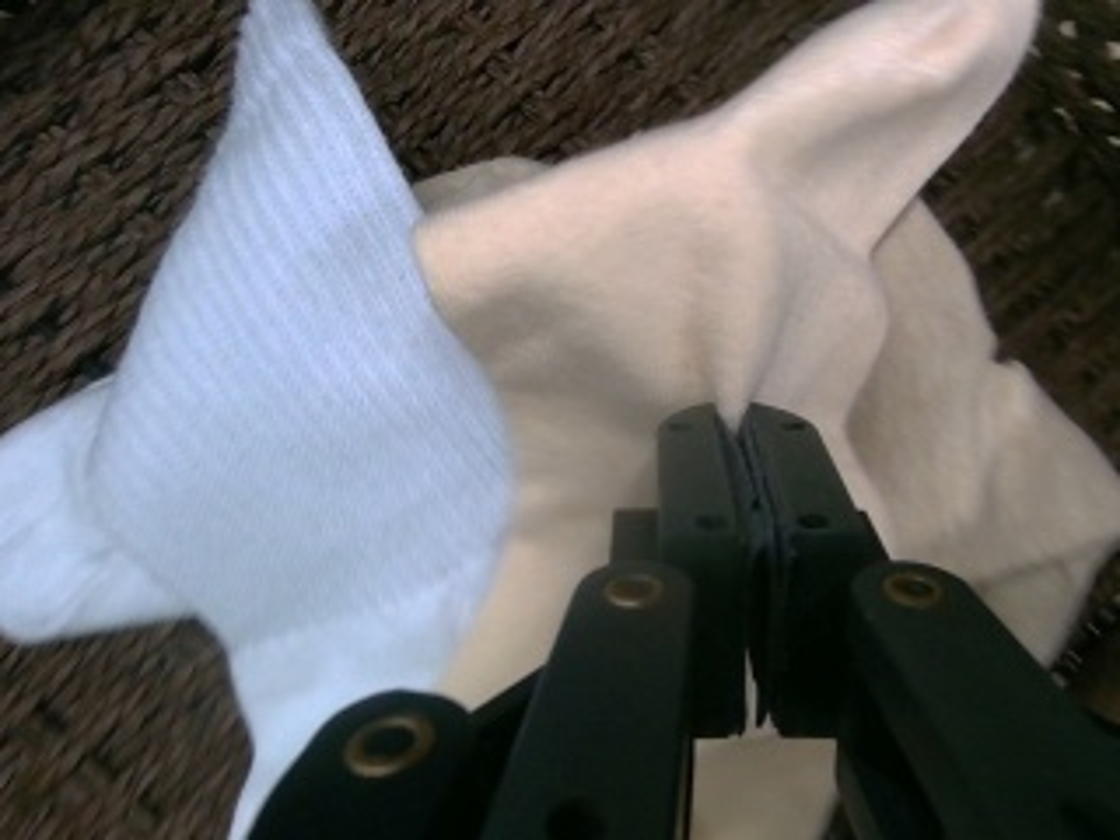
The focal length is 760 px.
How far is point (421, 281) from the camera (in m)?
0.108
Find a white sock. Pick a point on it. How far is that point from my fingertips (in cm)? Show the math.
Where the fingertips would meet: pixel (723, 470), depth ~ 11.4 cm
White sock: pixel (267, 481), depth ~ 12.2 cm
Forward = object depth - fingertip depth = 12.2 - 11.4 = 0.8 cm
Right of the fingertips ~ -7.2 cm
Down from the fingertips ~ 0.2 cm
Total distance = sqrt(forward**2 + right**2 + down**2) = sqrt(0.8**2 + (-7.2)**2 + 0.2**2) = 7.2 cm
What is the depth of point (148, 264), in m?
0.148
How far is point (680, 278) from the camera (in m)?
0.098
